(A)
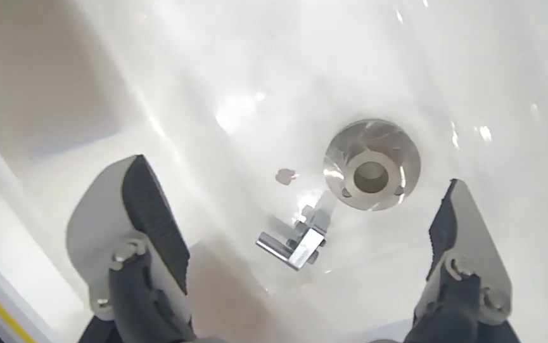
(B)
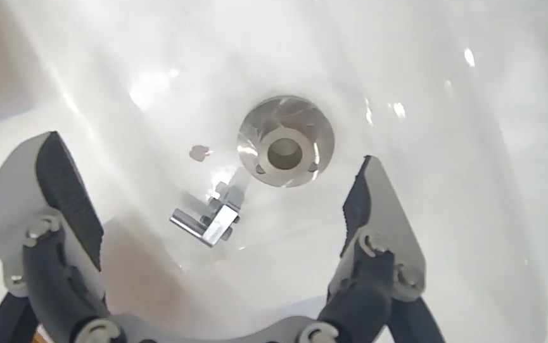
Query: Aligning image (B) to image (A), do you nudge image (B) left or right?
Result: right
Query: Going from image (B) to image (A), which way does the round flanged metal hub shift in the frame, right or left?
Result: right
